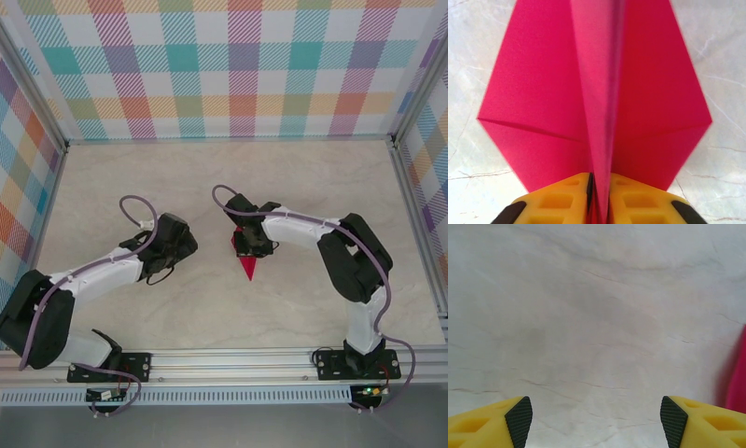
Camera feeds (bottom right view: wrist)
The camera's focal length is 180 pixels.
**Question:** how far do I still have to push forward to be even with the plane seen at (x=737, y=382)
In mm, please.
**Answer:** Around 90 millimeters forward.

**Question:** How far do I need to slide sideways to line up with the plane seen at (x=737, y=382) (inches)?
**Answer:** 6.3 inches to the right, roughly.

